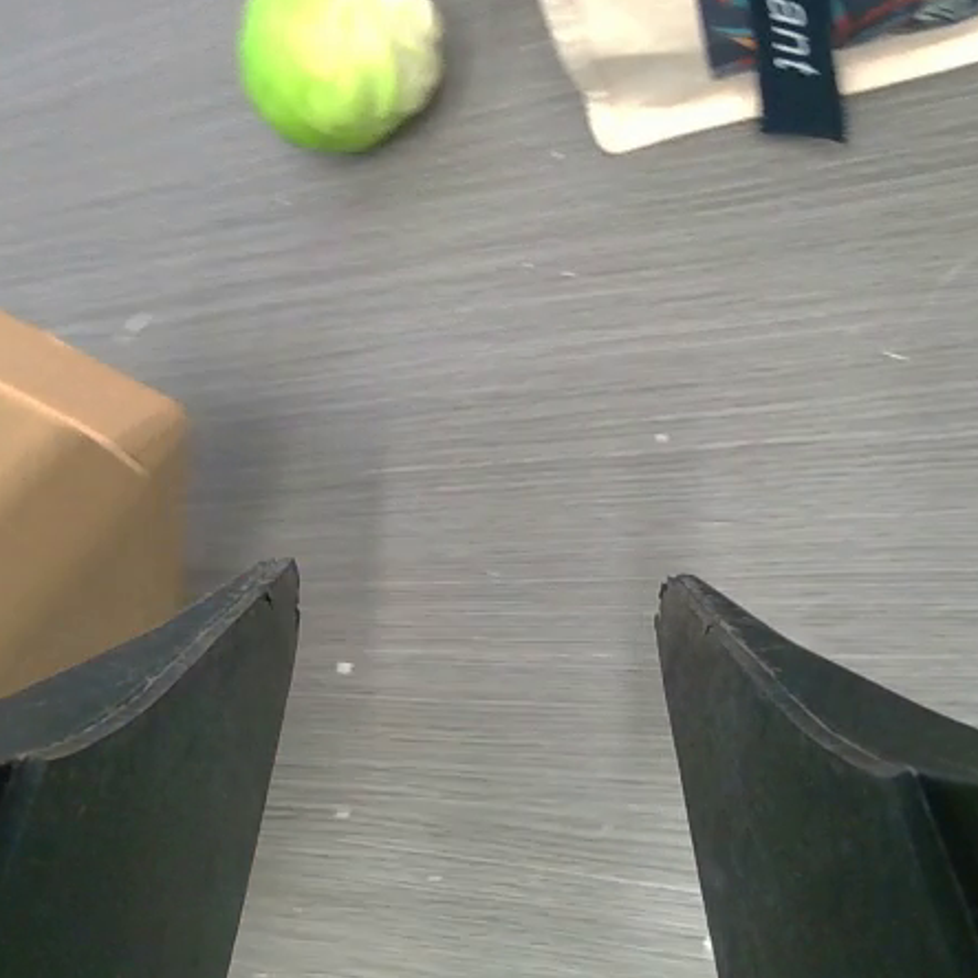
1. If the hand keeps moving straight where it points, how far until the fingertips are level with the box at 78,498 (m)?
0.087 m
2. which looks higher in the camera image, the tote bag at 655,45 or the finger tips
the tote bag at 655,45
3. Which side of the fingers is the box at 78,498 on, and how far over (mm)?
left 127 mm
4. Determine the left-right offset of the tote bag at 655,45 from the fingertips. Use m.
right 0.066 m
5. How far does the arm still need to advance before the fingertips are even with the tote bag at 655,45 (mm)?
267 mm
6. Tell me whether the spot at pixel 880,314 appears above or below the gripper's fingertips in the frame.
above
